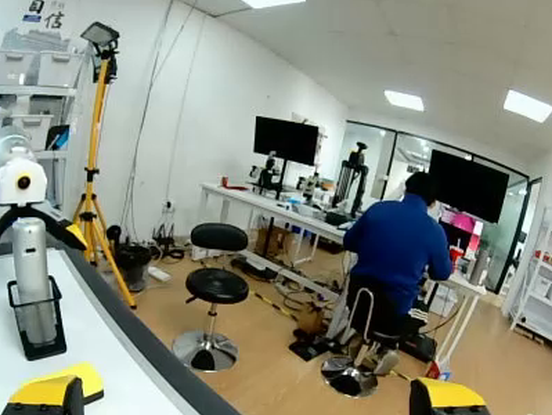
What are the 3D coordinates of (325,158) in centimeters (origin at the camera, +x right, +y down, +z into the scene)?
(96.6, -96.5, 557.0)

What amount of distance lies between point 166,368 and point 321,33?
3457mm

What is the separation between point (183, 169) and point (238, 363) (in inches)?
86.06

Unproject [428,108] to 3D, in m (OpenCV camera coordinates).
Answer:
(2.550, -1.741, 4.241)

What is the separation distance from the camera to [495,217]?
1535 millimetres

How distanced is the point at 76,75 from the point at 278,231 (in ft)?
8.774

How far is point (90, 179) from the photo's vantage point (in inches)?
63.09

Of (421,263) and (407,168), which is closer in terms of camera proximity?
(421,263)

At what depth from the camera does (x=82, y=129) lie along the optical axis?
6.714 feet

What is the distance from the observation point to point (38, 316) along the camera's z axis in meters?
0.268

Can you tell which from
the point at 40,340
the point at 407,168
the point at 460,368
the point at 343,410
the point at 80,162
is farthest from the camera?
the point at 407,168

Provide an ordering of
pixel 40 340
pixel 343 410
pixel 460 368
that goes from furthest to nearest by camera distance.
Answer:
pixel 460 368, pixel 343 410, pixel 40 340

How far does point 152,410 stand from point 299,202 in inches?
78.20

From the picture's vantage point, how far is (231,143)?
3.529m

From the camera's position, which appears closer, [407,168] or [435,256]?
[435,256]

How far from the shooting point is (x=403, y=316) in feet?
4.211

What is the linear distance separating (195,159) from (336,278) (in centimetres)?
207.1

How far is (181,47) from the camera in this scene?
2.617 meters

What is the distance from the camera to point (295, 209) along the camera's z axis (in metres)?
2.149

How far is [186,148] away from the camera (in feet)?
9.839

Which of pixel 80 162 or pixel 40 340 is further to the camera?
pixel 80 162

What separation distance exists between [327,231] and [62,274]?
1.532 metres

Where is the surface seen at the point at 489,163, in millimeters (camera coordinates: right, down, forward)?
(4039, -1014, 4430)
